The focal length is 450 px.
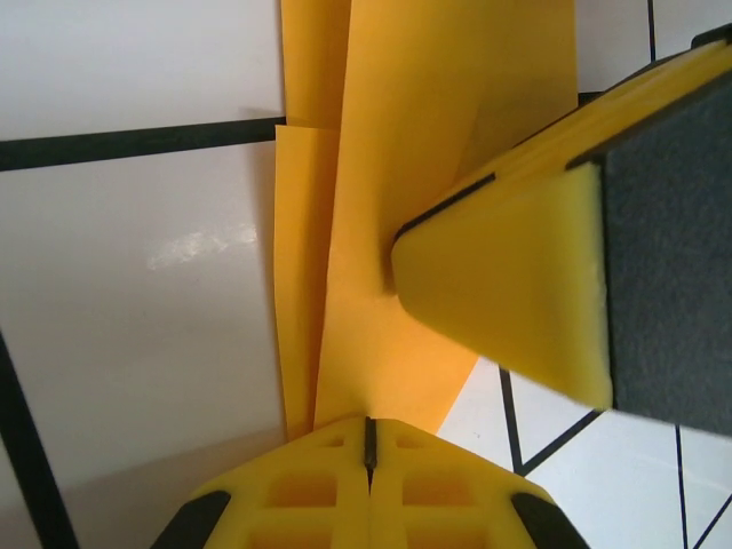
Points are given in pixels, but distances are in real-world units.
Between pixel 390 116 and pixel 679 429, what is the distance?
0.611 feet

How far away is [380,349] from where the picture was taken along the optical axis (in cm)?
9.4

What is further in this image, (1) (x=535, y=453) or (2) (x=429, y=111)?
(1) (x=535, y=453)

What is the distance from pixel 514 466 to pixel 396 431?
59 mm

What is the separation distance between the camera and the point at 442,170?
0.321 ft

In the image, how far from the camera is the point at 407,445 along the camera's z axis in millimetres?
80

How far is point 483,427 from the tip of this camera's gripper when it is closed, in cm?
3.9

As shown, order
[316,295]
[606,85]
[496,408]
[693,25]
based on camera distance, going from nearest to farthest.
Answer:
[316,295] → [496,408] → [606,85] → [693,25]

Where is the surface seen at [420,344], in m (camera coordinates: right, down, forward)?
(0.012, 0.015, 0.100)

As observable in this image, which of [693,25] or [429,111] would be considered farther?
[693,25]

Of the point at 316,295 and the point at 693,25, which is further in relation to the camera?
the point at 693,25

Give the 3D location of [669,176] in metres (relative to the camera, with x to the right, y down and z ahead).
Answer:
(0.035, -0.012, 0.052)

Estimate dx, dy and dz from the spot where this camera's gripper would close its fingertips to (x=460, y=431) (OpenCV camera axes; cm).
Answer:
(2.3, 0.4, 1.9)

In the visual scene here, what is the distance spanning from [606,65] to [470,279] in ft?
0.378

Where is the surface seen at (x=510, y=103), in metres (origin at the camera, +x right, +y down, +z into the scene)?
(0.037, -0.043, 0.112)

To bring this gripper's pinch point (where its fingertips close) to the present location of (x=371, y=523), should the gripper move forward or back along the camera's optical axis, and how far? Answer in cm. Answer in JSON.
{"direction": "back", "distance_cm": 3.6}

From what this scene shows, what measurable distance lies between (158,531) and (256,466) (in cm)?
2.1

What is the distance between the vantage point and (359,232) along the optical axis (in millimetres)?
87

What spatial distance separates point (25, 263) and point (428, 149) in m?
0.073

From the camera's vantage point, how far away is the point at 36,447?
0.064 m

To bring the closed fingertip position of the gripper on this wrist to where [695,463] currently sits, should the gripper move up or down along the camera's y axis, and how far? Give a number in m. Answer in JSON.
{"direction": "down", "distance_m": 0.048}

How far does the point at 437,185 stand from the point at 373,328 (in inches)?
1.32

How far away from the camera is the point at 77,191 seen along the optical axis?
6.5 centimetres

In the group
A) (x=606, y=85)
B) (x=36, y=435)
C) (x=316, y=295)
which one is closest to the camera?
(x=36, y=435)

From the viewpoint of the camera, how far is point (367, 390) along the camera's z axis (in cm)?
9.3

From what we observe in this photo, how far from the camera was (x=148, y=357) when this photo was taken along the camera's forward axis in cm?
7.2

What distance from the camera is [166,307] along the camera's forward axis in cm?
7.3
